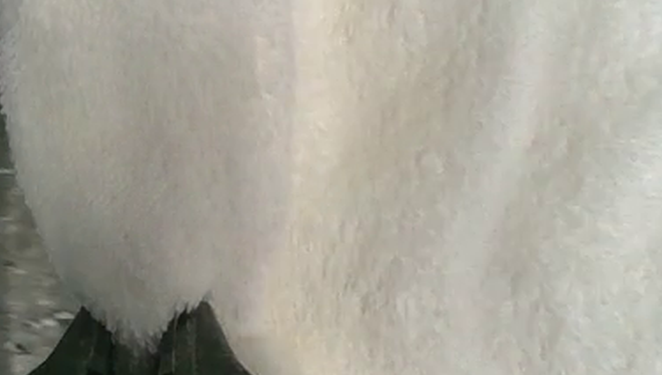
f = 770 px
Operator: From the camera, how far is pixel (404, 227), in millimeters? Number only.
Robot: 158
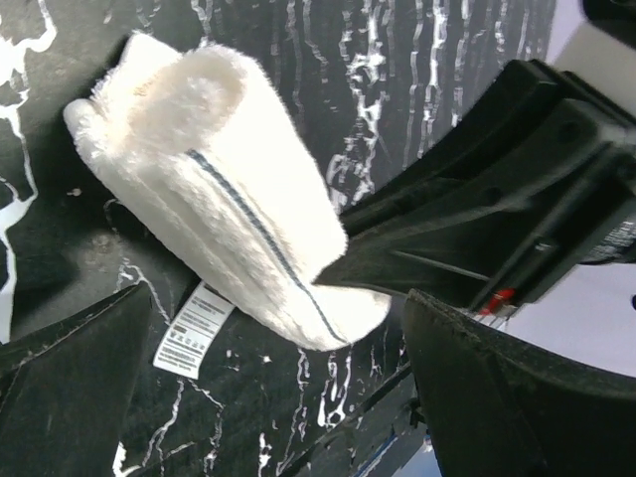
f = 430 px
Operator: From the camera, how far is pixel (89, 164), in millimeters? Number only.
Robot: 122
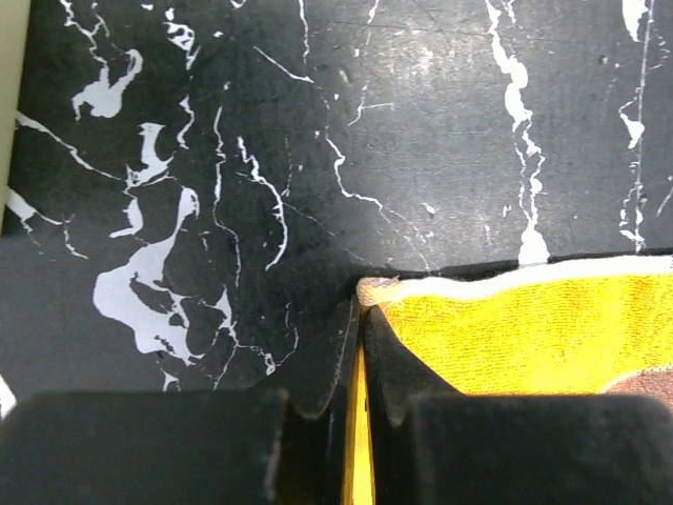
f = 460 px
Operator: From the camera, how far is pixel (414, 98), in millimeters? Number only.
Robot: 129
